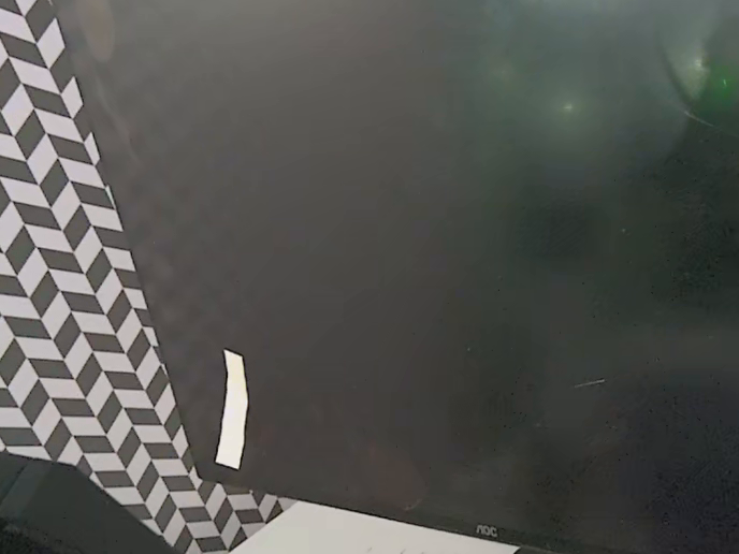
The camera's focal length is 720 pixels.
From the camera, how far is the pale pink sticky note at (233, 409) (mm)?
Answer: Looks like 512 mm.
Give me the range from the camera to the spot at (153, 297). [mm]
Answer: Its depth is about 549 mm.
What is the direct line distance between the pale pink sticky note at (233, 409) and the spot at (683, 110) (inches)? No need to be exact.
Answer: The distance is about 14 in.
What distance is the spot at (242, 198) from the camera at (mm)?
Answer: 439 mm, roughly.
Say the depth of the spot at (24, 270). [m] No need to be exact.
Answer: 0.67 m, roughly.
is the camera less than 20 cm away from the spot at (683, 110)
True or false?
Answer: false
